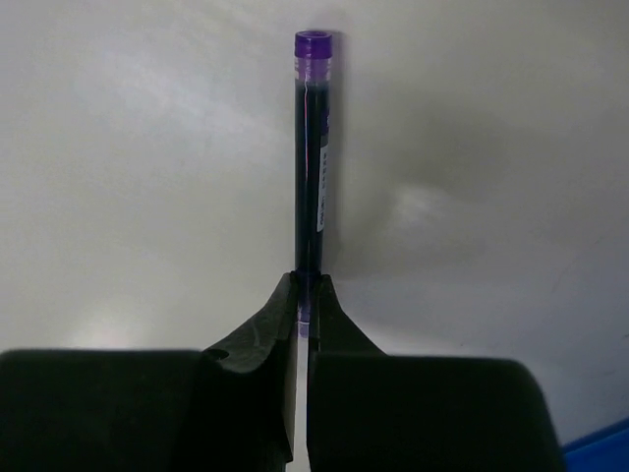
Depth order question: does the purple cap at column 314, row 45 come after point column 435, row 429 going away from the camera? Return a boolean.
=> true
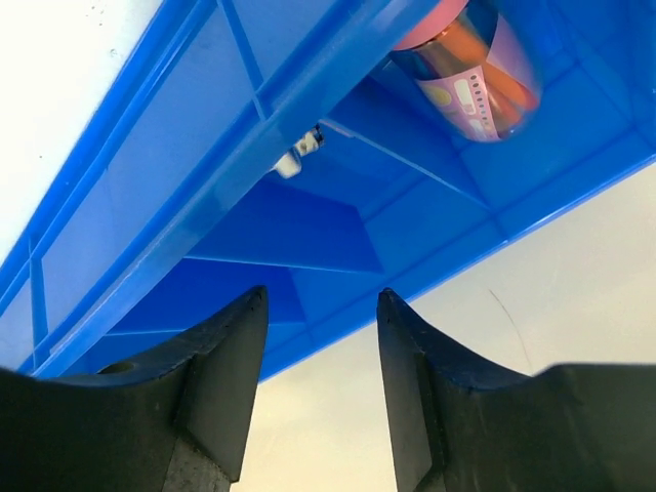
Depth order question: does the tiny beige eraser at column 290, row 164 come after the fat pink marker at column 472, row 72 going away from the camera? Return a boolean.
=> true
